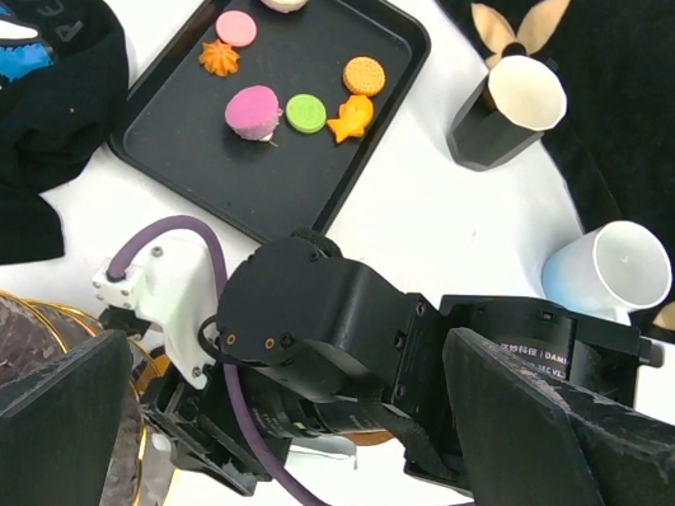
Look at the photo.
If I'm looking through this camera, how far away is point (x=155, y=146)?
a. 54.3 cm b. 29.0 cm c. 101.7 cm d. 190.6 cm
a.
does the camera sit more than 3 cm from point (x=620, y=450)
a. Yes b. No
a.
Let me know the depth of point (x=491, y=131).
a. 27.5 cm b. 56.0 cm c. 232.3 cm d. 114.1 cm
b.
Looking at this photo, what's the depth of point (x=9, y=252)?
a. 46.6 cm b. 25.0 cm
a.
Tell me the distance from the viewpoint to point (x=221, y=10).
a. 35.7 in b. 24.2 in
b.
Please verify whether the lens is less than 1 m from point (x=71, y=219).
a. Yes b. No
a.
